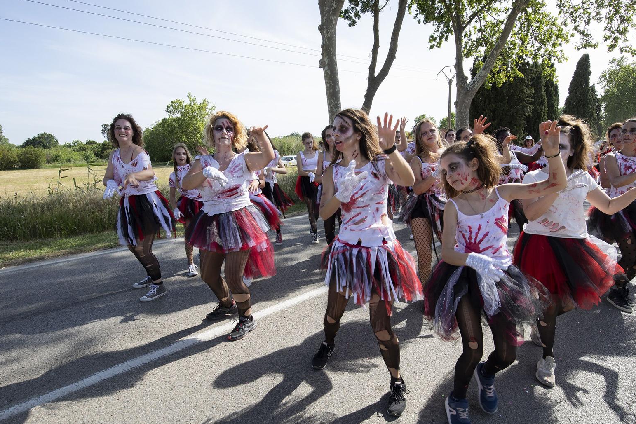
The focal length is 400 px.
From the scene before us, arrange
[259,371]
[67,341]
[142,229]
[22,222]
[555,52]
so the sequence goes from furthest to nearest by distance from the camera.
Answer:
1. [555,52]
2. [22,222]
3. [142,229]
4. [67,341]
5. [259,371]

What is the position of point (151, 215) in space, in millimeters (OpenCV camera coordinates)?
(-2020, 49, 4968)

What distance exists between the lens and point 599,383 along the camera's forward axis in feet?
9.28

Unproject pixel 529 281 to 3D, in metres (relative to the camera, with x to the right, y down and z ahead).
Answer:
(1.37, 0.45, 2.50)

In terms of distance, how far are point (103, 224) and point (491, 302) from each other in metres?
9.30

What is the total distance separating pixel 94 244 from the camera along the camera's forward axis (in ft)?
26.0

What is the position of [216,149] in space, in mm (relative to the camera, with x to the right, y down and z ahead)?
(-964, -593, 3887)

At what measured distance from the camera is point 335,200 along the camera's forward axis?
2.74 m

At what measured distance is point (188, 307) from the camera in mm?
4583

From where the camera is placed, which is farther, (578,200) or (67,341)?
(67,341)

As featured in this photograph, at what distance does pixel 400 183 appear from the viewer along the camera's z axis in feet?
8.68

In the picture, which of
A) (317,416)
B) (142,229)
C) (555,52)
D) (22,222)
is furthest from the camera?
(555,52)

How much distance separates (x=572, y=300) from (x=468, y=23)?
14.9 m

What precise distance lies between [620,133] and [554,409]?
11.3 feet

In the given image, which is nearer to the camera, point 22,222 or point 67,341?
point 67,341

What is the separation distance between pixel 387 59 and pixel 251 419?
12.1 meters

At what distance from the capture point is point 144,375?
3.21m

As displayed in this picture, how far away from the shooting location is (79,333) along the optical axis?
13.2 feet

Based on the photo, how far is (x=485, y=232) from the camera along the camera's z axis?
2491 millimetres

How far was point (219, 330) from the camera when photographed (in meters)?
3.97

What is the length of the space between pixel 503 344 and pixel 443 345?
3.96ft

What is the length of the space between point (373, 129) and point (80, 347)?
3.29 m

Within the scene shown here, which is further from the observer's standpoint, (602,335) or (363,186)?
(602,335)
